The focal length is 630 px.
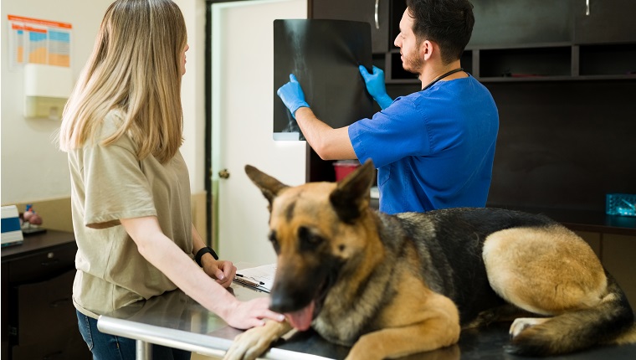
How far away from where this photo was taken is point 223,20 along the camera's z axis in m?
4.50

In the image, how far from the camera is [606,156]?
344 cm

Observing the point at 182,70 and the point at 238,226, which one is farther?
the point at 238,226

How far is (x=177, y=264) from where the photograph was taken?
4.53 feet

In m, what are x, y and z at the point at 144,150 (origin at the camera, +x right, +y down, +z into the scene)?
(-0.40, -0.07, 1.44)

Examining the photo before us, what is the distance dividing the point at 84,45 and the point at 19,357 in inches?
78.6

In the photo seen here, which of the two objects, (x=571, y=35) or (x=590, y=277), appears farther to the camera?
(x=571, y=35)

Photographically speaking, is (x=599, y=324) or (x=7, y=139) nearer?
(x=599, y=324)

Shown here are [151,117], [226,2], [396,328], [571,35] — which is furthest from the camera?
[226,2]

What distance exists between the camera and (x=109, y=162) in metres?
1.39

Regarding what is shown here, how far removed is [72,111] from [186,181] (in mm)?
333

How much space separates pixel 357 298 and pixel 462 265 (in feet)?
0.95

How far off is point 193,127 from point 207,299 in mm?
3204

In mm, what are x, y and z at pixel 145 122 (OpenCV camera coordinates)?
(-405, -134, 1476)

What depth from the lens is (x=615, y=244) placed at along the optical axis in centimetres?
328

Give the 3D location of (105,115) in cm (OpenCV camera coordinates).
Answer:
(-48, -15, 142)

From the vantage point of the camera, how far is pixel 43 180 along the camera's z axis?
386cm

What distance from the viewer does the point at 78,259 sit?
5.09 ft

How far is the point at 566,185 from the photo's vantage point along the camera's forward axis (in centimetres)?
353

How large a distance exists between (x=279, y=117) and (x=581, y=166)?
2.15 metres

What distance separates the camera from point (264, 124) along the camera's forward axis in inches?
173

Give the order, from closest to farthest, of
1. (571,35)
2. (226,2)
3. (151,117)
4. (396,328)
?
(396,328) < (151,117) < (571,35) < (226,2)

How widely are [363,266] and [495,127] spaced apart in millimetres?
870
